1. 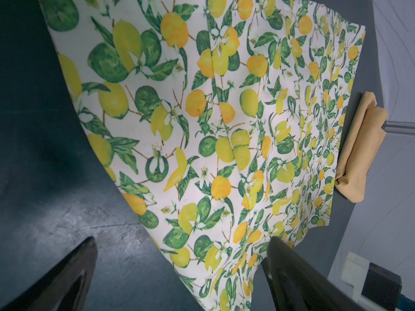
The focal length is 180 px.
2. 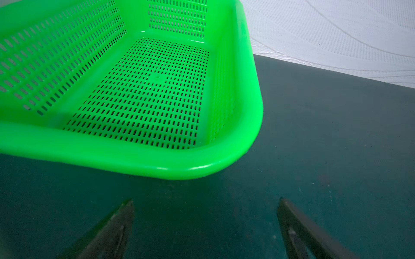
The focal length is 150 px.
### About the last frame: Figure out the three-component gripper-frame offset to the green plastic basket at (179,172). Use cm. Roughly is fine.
Left: 1 centimeter, up: 3 centimeters, back: 0 centimeters.

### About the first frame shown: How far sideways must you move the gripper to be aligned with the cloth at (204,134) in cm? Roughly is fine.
Right: 2 centimeters.

